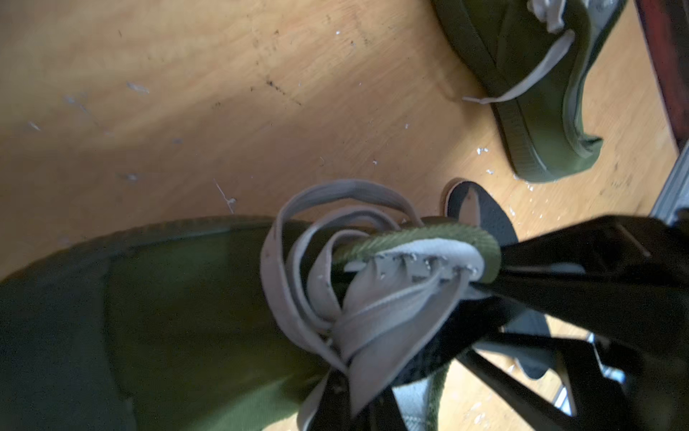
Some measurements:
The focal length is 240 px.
How far into the scene is pixel (236,43), counting from the camera?
A. 9.2 centimeters B. 16.6 centimeters
B

How far off is pixel (252,123) from whoever took this picture?
A. 17.0 centimeters B. 34.2 centimeters
A

Compute the norm of the vector from pixel (620,205) to pixel (252,123).
A. 21.3 centimeters B. 34.2 centimeters C. 54.7 centimeters
C

